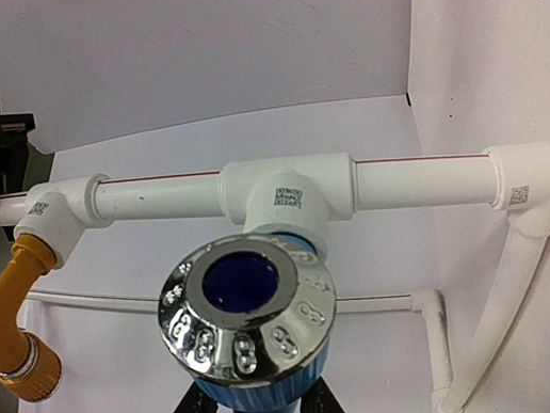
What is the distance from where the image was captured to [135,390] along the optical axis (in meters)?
0.579

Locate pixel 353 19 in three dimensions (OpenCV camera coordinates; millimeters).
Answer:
(118, -275, 480)

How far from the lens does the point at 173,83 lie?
0.615 meters

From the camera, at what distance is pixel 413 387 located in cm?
50.5

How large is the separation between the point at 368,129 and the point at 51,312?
0.761 metres

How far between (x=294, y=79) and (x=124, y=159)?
0.429 meters

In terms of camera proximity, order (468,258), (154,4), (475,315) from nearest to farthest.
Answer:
(475,315)
(468,258)
(154,4)

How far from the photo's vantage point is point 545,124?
0.158m

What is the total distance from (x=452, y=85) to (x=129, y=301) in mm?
632

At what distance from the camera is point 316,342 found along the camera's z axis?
78 millimetres

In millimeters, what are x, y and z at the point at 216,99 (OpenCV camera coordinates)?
(-108, -199, 651)

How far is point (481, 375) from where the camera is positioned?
24.4cm

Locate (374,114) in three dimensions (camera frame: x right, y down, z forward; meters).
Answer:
(0.182, -0.166, 0.630)

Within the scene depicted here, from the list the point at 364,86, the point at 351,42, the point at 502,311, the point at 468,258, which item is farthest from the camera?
the point at 364,86

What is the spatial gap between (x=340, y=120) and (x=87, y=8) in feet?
1.583

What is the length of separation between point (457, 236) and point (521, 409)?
18.7 centimetres

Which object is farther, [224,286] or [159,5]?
[159,5]

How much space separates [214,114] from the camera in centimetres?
68.5

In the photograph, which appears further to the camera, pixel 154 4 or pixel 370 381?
pixel 370 381

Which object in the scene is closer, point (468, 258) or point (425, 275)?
point (468, 258)

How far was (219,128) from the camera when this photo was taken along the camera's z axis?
2.366 feet

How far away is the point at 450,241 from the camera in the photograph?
1.171 ft

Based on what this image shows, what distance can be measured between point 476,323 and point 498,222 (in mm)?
98
